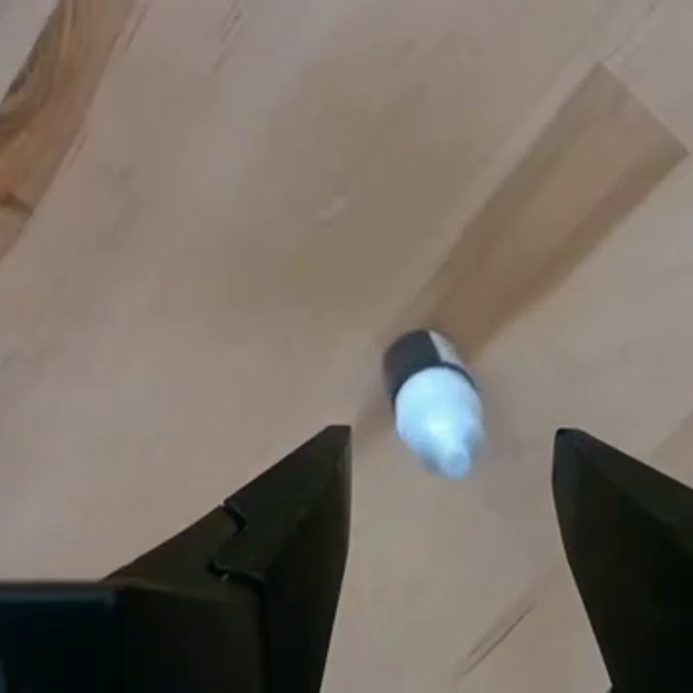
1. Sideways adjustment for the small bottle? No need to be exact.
I'd say 5 mm to the left.
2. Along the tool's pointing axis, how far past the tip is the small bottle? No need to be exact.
About 14 mm along the axis.
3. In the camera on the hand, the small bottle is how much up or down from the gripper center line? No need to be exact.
Move 7 mm up.
